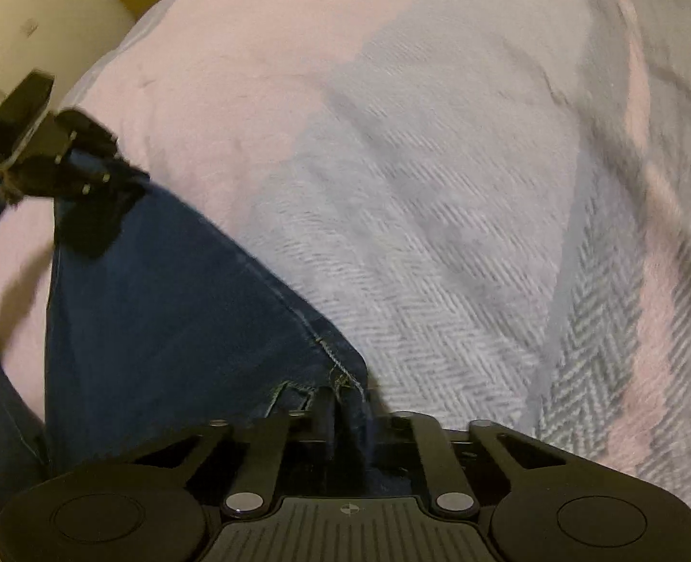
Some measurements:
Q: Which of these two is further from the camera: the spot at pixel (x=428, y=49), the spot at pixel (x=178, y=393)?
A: The spot at pixel (x=428, y=49)
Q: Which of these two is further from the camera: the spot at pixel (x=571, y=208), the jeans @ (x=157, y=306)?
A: The jeans @ (x=157, y=306)
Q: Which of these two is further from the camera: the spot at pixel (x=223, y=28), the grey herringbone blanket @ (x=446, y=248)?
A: The spot at pixel (x=223, y=28)
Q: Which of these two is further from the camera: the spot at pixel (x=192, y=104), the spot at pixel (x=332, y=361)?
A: The spot at pixel (x=192, y=104)
